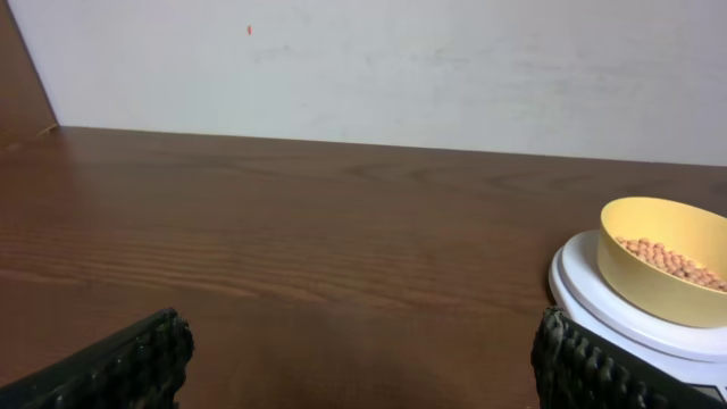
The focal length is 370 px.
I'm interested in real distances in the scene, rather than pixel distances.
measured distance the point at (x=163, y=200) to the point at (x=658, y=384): 47.7 centimeters
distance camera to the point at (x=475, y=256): 38.0 centimeters
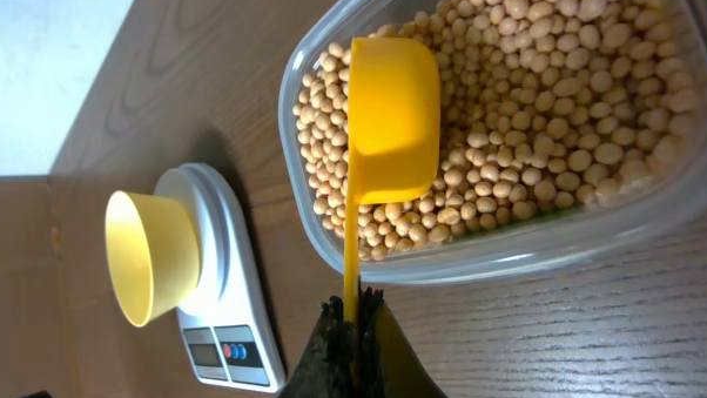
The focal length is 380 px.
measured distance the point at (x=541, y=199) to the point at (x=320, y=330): 9.7 centimeters
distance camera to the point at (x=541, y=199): 13.8 centimeters
